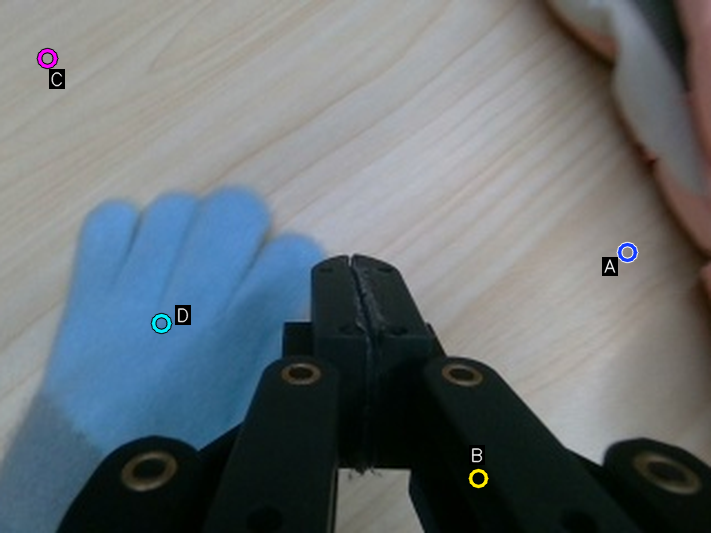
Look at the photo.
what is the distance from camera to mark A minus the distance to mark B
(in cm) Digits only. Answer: 9.5
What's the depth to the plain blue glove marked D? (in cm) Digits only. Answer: 13.4
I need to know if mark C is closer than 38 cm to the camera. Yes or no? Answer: yes
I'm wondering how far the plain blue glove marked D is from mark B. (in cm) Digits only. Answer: 10.6
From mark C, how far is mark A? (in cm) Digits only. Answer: 20.5
